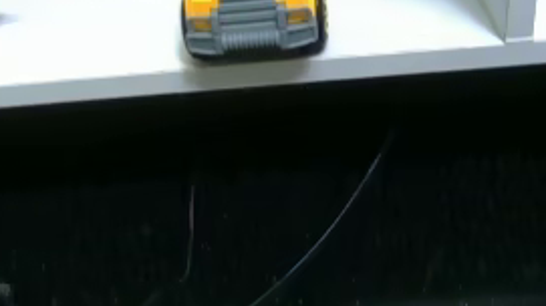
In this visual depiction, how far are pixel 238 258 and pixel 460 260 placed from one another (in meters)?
0.108

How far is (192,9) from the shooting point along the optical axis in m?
0.270

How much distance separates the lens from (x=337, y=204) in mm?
355

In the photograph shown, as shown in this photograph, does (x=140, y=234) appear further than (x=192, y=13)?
Yes

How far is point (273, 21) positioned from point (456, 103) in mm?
195

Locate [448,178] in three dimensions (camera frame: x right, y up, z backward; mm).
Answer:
(98, -14, -361)

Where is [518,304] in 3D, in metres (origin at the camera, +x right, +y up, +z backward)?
(0.108, -0.067, -0.285)

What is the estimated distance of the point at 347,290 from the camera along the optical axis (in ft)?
0.998

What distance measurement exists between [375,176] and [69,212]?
0.176m

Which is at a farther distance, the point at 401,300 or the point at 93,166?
the point at 93,166

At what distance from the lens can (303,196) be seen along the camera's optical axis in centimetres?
36.5

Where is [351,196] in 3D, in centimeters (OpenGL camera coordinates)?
(4.4, -2.4, -36.0)

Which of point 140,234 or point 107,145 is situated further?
point 107,145

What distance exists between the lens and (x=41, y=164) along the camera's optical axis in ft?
1.389

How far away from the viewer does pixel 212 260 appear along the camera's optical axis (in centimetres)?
33.2

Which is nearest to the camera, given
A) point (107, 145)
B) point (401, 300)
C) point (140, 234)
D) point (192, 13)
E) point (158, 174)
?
point (192, 13)

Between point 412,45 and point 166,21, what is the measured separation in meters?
0.132

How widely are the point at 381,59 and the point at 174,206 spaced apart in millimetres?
150

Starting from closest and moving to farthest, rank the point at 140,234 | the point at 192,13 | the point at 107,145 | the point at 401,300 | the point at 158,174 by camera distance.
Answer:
the point at 192,13, the point at 401,300, the point at 140,234, the point at 158,174, the point at 107,145

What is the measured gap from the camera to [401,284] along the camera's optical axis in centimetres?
30.2

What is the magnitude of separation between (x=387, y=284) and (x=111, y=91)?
0.157 meters

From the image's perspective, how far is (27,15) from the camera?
0.373m

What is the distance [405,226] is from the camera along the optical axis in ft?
1.097
